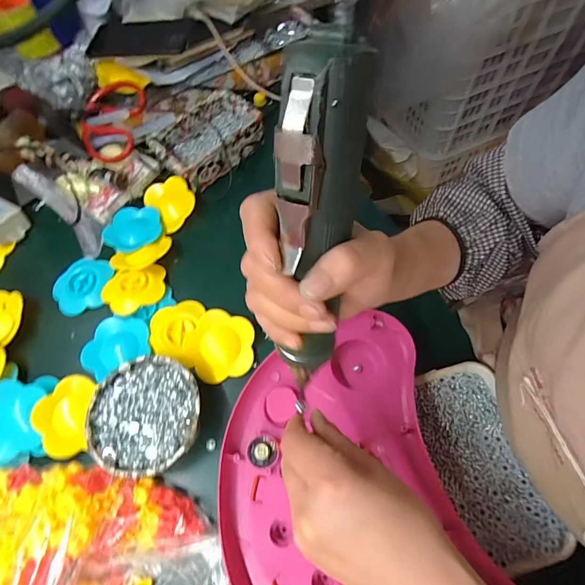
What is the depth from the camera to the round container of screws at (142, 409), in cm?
38.7
